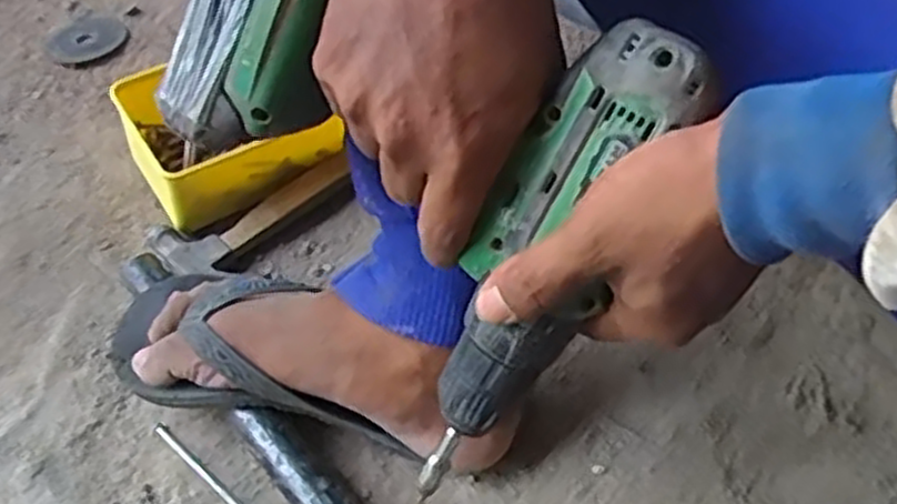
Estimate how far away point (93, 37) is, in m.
0.804
